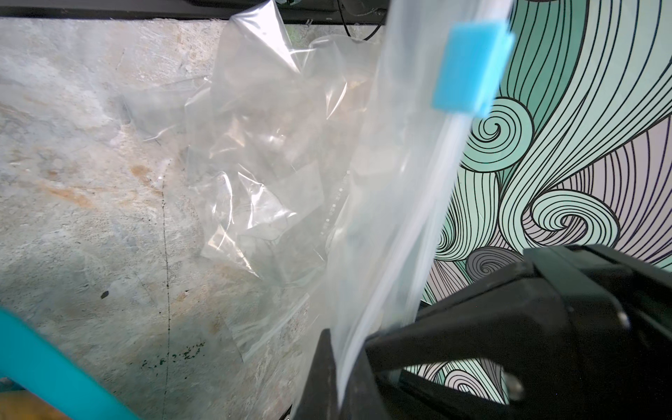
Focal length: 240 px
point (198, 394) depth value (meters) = 0.293
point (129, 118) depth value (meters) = 0.189
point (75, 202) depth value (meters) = 0.175
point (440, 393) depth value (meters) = 0.097
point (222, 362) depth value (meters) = 0.310
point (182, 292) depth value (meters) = 0.251
